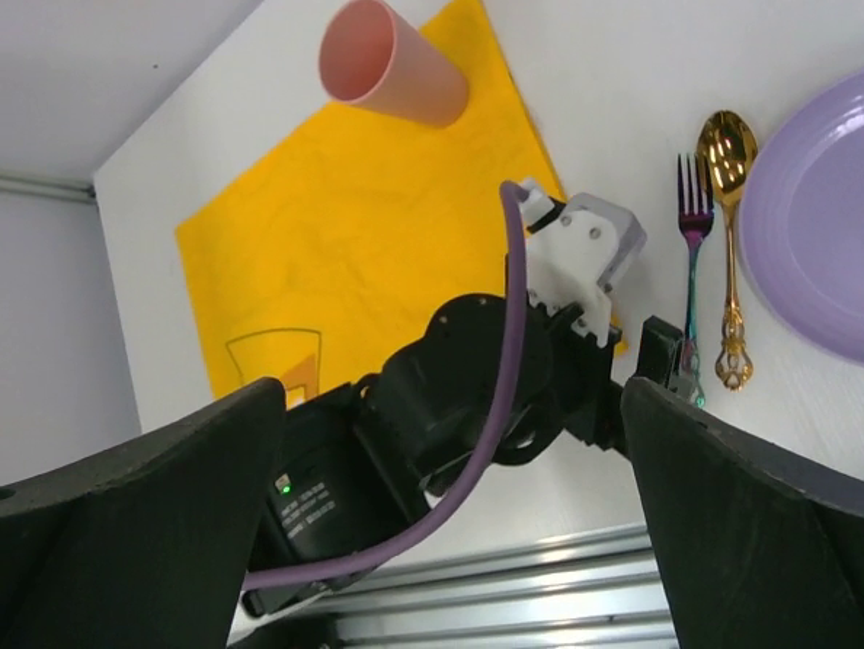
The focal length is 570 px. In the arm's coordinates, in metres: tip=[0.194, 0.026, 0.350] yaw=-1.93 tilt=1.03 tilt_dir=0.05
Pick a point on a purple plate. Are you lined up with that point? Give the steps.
Purple plate: at (835, 208)
Spot straight below the gripper: (700, 344)
Error right in the picture ~ 0.090 m
Error up in the picture ~ 0.096 m
Picture right, in the arm's axes = (cos(yaw), sin(yaw)) = (cos(-1.93), sin(-1.93)) = (-0.352, -0.936)
Picture up, in the arm's axes = (-sin(yaw), cos(yaw)) = (0.936, -0.352)
Move = error right * picture right + error up * picture up = 0.090 * (-0.352, -0.936) + 0.096 * (0.936, -0.352) = (0.058, -0.118) m
Target = tip + move = (0.194, 0.026) + (0.058, -0.118) = (0.252, -0.092) m
Distance to move = sqrt(0.058**2 + (-0.118)**2) = 0.131 m
Lined up (within 0.02 m)? 0.131 >= 0.02, so no
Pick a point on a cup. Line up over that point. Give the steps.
Cup: at (373, 34)
Spot straight below the gripper: (700, 344)
Error right in the picture ~ -0.248 m
Error up in the picture ~ 0.266 m
Picture right, in the arm's axes = (cos(yaw), sin(yaw)) = (cos(-1.93), sin(-1.93)) = (-0.352, -0.936)
Picture up, in the arm's axes = (-sin(yaw), cos(yaw)) = (0.936, -0.352)
Move = error right * picture right + error up * picture up = -0.248 * (-0.352, -0.936) + 0.266 * (0.936, -0.352) = (0.336, 0.138) m
Target = tip + move = (0.194, 0.026) + (0.336, 0.138) = (0.530, 0.164) m
Distance to move = sqrt(0.336**2 + 0.138**2) = 0.363 m
Lined up before the move (within 0.02 m)? 0.363 >= 0.02, so no
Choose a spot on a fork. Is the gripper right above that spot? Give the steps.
Fork: at (696, 204)
Spot straight below the gripper: (700, 344)
Error right in the picture ~ -0.001 m
Error up in the picture ~ 0.108 m
Picture right, in the arm's axes = (cos(yaw), sin(yaw)) = (cos(-1.93), sin(-1.93)) = (-0.352, -0.936)
Picture up, in the arm's axes = (-sin(yaw), cos(yaw)) = (0.936, -0.352)
Move = error right * picture right + error up * picture up = -0.001 * (-0.352, -0.936) + 0.108 * (0.936, -0.352) = (0.101, -0.037) m
Target = tip + move = (0.194, 0.026) + (0.101, -0.037) = (0.295, -0.011) m
Distance to move = sqrt(0.101**2 + (-0.037)**2) = 0.108 m
Lined up (within 0.02 m)? 0.108 >= 0.02, so no
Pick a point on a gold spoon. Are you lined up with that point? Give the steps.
Gold spoon: at (729, 147)
Spot straight below the gripper: (700, 344)
Error right in the picture ~ 0.025 m
Error up in the picture ~ 0.143 m
Picture right, in the arm's axes = (cos(yaw), sin(yaw)) = (cos(-1.93), sin(-1.93)) = (-0.352, -0.936)
Picture up, in the arm's axes = (-sin(yaw), cos(yaw)) = (0.936, -0.352)
Move = error right * picture right + error up * picture up = 0.025 * (-0.352, -0.936) + 0.143 * (0.936, -0.352) = (0.125, -0.074) m
Target = tip + move = (0.194, 0.026) + (0.125, -0.074) = (0.319, -0.048) m
Distance to move = sqrt(0.125**2 + (-0.074)**2) = 0.145 m
Lined up (within 0.02 m)? 0.145 >= 0.02, so no
